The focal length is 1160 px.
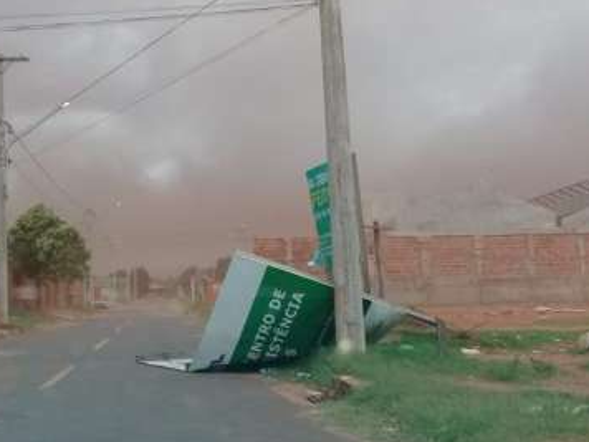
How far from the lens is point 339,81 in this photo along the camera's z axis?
2102 centimetres

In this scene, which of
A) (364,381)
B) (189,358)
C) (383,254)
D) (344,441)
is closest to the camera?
(344,441)

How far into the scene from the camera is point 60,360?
26.1m

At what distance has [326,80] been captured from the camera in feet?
69.3

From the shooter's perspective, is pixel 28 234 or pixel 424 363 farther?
pixel 28 234

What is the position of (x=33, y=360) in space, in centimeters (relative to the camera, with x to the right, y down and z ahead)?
(-600, 321, 2642)

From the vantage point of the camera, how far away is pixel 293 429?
1337 centimetres

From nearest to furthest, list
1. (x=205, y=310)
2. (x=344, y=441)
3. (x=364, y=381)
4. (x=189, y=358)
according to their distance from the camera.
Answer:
1. (x=344, y=441)
2. (x=364, y=381)
3. (x=189, y=358)
4. (x=205, y=310)

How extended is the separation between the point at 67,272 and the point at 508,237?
104 ft

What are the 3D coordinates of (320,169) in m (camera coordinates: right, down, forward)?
(0.51, -1.04, 23.43)

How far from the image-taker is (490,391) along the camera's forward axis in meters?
15.8

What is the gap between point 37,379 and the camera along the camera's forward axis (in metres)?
20.2

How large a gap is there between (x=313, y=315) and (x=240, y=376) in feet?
6.27

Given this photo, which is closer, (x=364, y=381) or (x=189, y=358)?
(x=364, y=381)

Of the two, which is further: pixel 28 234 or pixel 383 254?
pixel 28 234

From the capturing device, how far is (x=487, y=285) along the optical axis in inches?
1911

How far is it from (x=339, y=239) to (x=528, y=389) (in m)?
5.85

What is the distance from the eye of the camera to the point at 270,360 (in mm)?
22947

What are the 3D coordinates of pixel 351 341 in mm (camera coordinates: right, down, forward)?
(1022, 2178, 21048)

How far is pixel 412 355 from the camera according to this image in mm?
22806

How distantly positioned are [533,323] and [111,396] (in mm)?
24561

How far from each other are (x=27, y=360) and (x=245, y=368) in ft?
20.6

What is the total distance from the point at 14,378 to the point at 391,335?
10.5 metres
